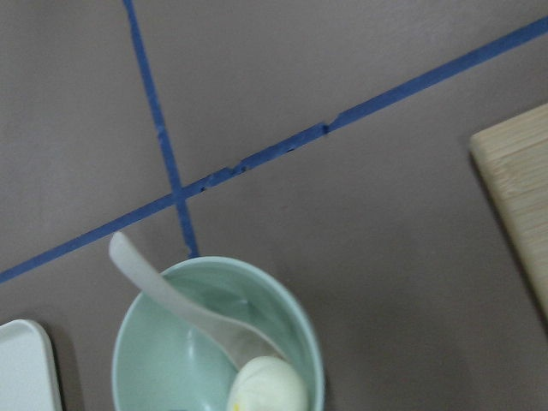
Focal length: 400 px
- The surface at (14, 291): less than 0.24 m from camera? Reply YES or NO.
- NO
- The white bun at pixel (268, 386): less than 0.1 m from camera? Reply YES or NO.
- NO
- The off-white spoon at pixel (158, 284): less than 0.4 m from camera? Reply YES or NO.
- YES
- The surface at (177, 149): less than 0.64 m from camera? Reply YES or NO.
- YES
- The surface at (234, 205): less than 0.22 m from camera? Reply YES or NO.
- NO
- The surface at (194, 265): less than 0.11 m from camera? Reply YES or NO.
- NO
